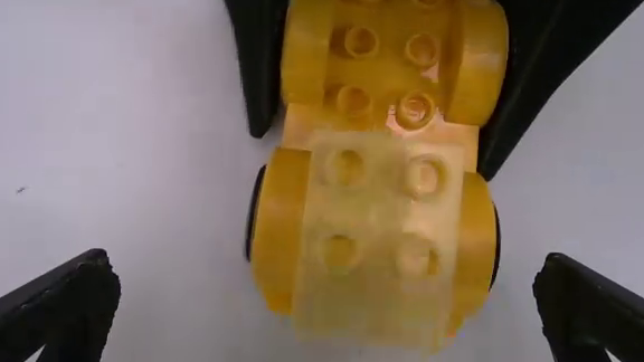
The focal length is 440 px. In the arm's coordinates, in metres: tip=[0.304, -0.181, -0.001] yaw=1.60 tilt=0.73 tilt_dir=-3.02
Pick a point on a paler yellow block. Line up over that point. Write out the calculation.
Paler yellow block: pixel (379, 232)
Going straight down, the gripper lands at: (325, 276)
Error right in the picture ≈ 0.012 m
Error up in the picture ≈ 0.009 m
Picture right, in the arm's axes = (cos(yaw), sin(yaw)) = (cos(1.60), sin(1.60)) = (-0.029, 1.000)
Picture up, in the arm's axes = (-sin(yaw), cos(yaw)) = (-1.000, -0.029)
Move = error right · picture right + error up · picture up = 0.012 · (-0.029, 1.000) + 0.009 · (-1.000, -0.029) = (-0.009, 0.012) m
Goal = tip + move = (0.304, -0.181) + (-0.009, 0.012) = (0.295, -0.169) m
Length of the move = √((-0.009)² + 0.012²) = 0.015 m
Lined up before the move (within 0.02 m)? 0.015 < 0.02, so yes
